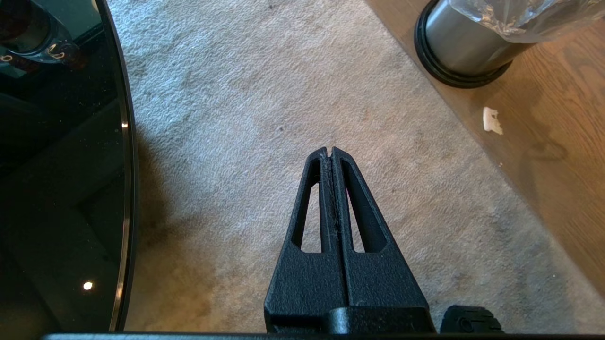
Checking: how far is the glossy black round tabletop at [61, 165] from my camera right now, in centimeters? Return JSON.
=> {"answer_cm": 23.6}
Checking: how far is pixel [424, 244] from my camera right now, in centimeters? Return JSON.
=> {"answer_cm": 66.0}
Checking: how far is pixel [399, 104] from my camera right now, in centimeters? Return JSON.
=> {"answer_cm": 68.5}
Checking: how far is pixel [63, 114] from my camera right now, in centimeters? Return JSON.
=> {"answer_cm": 23.9}
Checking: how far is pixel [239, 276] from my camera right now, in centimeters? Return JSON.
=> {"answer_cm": 64.7}
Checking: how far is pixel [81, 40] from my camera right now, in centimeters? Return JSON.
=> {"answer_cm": 24.3}
